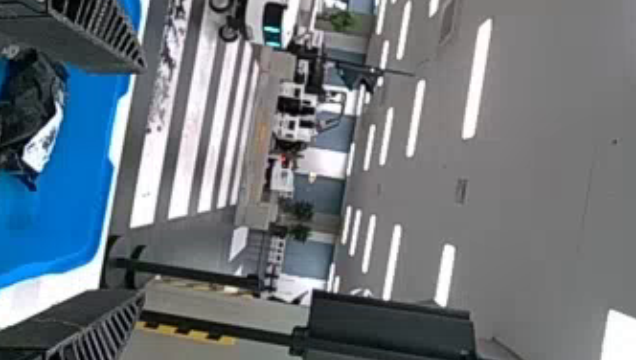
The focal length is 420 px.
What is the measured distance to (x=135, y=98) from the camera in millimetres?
2322

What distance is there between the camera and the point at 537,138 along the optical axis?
324.4 centimetres

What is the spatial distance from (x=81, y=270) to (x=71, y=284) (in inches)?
0.90

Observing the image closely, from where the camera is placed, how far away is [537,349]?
9.014ft

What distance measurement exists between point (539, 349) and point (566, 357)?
10.44 inches

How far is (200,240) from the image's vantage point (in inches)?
177.89

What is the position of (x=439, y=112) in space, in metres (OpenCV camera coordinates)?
(1.598, -0.902, 5.591)

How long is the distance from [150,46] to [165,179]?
1.032m

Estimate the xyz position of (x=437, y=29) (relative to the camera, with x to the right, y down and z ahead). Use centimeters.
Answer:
(176.0, -223.1, 624.5)

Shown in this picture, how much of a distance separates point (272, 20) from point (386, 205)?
4.569m

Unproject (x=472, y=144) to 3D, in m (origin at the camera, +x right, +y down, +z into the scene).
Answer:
(1.599, -0.370, 4.422)

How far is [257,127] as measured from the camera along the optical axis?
7.150 m

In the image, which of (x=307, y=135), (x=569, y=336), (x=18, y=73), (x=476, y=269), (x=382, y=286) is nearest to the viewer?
(x=18, y=73)

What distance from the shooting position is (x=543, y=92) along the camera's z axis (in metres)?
3.267

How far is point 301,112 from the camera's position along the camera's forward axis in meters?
9.267

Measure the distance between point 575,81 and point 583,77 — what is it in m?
0.078

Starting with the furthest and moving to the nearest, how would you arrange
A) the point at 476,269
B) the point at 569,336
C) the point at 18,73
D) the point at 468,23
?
the point at 468,23 > the point at 476,269 > the point at 569,336 > the point at 18,73

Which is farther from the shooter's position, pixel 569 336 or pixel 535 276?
pixel 535 276

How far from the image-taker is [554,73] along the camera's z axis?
3.168 metres

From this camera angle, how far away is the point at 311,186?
999.0cm

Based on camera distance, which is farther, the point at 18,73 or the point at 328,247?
the point at 328,247

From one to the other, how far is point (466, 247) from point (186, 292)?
2652 millimetres

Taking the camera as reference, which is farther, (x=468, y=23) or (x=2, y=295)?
(x=468, y=23)
